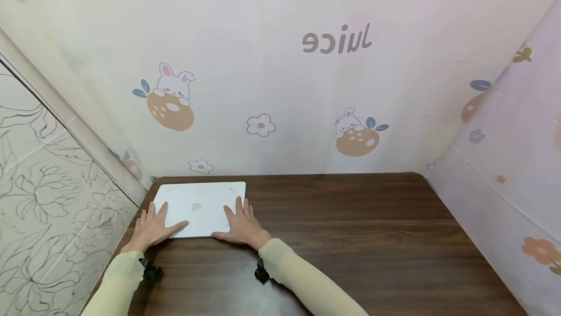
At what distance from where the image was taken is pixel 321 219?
62.2cm

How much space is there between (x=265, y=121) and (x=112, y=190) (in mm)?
470

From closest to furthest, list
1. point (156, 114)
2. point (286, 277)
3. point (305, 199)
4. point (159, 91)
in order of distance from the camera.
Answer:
point (286, 277) → point (159, 91) → point (156, 114) → point (305, 199)

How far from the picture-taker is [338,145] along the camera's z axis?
67.4 centimetres

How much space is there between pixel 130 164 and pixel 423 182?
986mm

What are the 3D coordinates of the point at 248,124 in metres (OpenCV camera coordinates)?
(-0.075, -0.113, 0.616)

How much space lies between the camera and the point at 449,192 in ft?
2.12

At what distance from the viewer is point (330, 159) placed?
715 mm

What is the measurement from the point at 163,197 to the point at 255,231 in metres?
0.37

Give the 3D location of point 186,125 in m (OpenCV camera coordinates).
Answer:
(-0.250, -0.106, 0.587)

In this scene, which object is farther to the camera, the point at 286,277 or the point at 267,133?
the point at 267,133

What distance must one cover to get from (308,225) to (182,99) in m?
0.52

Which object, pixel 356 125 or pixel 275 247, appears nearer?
pixel 275 247

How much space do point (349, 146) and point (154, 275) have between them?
0.67m

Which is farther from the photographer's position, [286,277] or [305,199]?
[305,199]

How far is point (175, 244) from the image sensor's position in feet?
1.91

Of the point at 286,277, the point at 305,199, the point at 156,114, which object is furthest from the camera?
the point at 305,199

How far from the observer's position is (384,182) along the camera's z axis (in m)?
0.74

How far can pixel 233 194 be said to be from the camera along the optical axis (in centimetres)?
68.1

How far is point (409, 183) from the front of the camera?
73.0cm

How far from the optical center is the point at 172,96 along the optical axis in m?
0.52

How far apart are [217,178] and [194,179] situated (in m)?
0.09

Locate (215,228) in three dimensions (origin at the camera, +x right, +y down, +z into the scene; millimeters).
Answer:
(-165, 218, 579)
